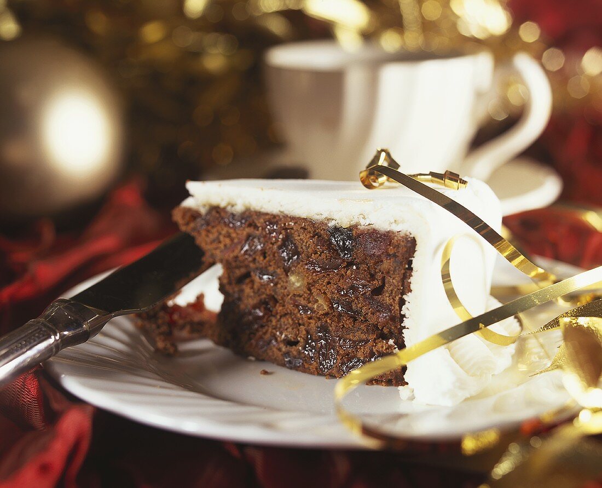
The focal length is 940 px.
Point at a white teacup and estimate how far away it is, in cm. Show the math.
Pixel: (395, 108)
Edge pixels: (270, 101), (549, 115)
Span in pixels = sqrt((549 - 270)^2 + (115 - 101)^2) = 279 px
Actual span: about 12.7 cm
Depth = focal length * actual span / span in pixels = 940 * 12.7 / 279 = 42.8 cm
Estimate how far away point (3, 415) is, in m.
0.278
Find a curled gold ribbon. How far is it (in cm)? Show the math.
Pixel: (457, 212)
Edge pixels: (372, 160), (553, 279)
Span in pixels = sqrt((553 - 372)^2 + (279 - 160)^2) = 217 px
Actual span: about 6.7 cm
Depth = focal length * actual span / span in pixels = 940 * 6.7 / 217 = 29.0 cm
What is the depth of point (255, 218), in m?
0.321
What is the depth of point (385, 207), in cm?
29.4
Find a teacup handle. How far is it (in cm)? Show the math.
Pixel: (521, 128)
Edge pixels: (482, 179), (543, 72)
Span in pixels = sqrt((543 - 482)^2 + (179 - 72)^2) = 123 px
Actual span: about 5.6 cm
Depth = focal length * actual span / span in pixels = 940 * 5.6 / 123 = 42.8 cm
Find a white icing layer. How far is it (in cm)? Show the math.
Pixel: (426, 260)
Edge pixels: (192, 181), (510, 350)
Span in pixels = sqrt((510 - 192)^2 + (350 - 181)^2) = 360 px
Actual span: about 11.3 cm
Depth = focal length * actual span / span in pixels = 940 * 11.3 / 360 = 29.5 cm
